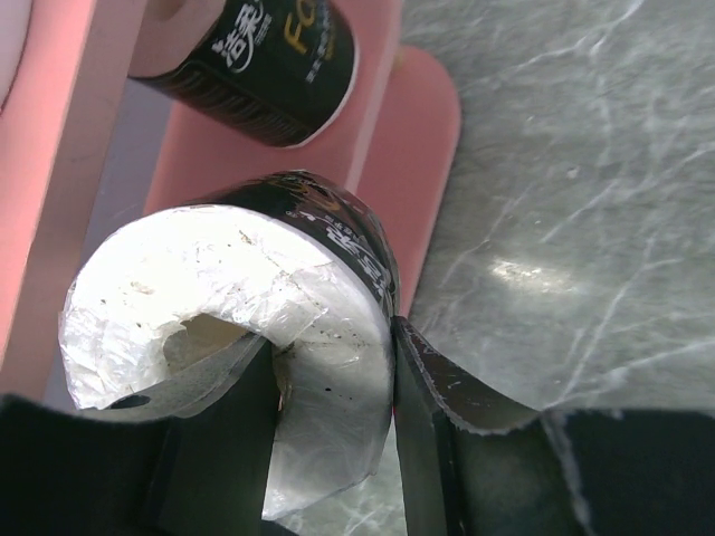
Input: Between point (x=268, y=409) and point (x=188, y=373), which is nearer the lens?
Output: point (x=188, y=373)
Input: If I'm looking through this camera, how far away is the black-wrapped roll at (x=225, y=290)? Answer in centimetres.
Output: 11.4
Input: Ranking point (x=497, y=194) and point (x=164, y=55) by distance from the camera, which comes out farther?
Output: point (x=497, y=194)
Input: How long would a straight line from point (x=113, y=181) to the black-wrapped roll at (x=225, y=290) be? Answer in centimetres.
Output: 34.7
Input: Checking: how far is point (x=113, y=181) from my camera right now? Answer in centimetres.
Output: 39.4
